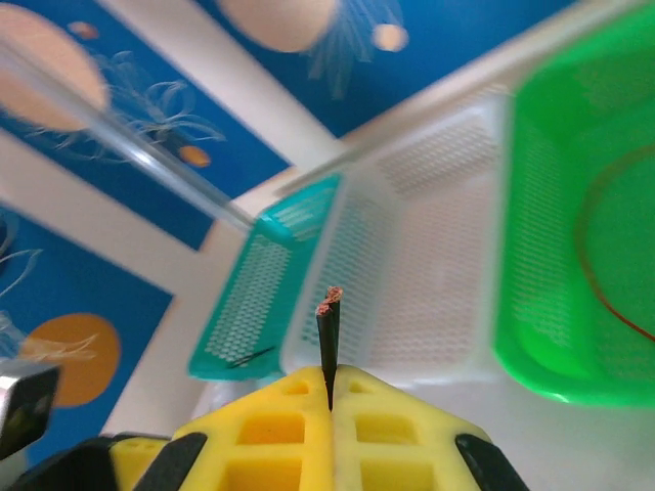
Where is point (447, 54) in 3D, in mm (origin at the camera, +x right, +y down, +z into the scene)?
(152, -238, 497)

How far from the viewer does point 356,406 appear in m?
0.072

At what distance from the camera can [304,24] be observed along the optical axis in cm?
52.3

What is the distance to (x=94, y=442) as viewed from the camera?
25.6 centimetres

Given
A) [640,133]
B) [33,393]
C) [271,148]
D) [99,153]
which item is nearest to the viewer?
[33,393]

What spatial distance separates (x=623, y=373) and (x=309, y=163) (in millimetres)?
574

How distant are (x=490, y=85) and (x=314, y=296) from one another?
0.353m

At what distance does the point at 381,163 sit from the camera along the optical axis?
0.603 metres

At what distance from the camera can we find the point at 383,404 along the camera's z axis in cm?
7.3

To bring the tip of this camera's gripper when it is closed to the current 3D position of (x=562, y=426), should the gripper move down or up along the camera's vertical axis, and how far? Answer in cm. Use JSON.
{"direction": "down", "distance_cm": 11.3}

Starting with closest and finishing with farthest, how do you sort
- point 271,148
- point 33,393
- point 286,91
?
point 33,393 → point 286,91 → point 271,148

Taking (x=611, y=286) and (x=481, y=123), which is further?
(x=481, y=123)

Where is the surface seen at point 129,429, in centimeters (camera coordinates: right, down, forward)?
(-37.2, 34.9, 75.7)

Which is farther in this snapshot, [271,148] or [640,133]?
[271,148]

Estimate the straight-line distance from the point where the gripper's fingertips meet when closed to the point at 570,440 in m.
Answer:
0.317

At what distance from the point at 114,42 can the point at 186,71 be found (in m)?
0.128

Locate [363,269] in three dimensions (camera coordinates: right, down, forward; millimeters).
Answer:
(54, 34, 573)

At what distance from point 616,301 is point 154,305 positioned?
2.570 ft

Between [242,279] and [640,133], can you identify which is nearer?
[640,133]

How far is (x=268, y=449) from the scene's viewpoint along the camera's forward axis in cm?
6.1

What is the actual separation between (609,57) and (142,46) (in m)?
0.641

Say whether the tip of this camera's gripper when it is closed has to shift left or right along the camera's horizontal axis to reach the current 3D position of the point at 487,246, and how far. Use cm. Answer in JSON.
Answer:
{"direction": "right", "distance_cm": 14.0}

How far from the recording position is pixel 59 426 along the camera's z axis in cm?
69.0

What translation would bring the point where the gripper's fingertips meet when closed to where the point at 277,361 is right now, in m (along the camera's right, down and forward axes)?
(-0.061, 0.111, 0.408)

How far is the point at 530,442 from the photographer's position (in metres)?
0.334

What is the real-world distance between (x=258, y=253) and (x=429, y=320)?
412 mm

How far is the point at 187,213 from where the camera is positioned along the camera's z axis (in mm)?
919
